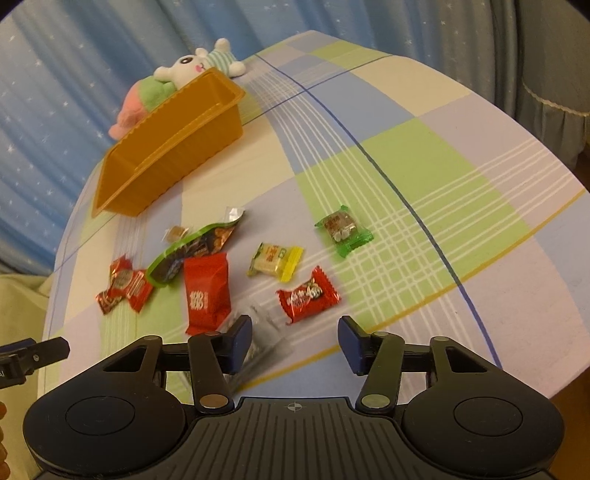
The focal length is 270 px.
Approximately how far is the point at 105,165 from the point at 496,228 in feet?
1.847

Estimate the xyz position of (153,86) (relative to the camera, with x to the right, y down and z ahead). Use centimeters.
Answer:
(-31.4, -37.7, 47.3)

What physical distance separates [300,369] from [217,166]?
0.920ft

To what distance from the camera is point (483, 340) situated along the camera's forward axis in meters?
0.136

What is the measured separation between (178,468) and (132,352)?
53mm

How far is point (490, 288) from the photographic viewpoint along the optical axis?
0.149 metres

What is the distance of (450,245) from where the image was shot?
6.90 inches

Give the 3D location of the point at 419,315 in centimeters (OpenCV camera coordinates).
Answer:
(8.0, 3.9, 16.3)

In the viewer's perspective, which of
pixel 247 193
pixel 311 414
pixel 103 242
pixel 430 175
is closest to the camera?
pixel 311 414

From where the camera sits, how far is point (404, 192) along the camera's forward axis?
213 mm

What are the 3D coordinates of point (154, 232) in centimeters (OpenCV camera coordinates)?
(-18.6, -3.1, 33.3)

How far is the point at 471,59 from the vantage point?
2.515ft

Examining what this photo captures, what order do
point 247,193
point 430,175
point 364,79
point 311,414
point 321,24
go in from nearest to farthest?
1. point 311,414
2. point 430,175
3. point 247,193
4. point 364,79
5. point 321,24

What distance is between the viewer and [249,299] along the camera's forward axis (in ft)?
0.725

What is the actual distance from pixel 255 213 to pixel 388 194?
0.127 metres

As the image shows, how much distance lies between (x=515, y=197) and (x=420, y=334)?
13.9 cm

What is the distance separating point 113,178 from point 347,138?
1.294 ft

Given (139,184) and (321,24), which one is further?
(321,24)

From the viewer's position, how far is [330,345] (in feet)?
0.580

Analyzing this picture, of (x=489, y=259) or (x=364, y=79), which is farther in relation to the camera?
(x=364, y=79)

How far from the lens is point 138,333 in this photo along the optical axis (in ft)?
0.835

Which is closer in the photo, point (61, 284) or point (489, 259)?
point (489, 259)

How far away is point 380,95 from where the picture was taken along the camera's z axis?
29.5 cm
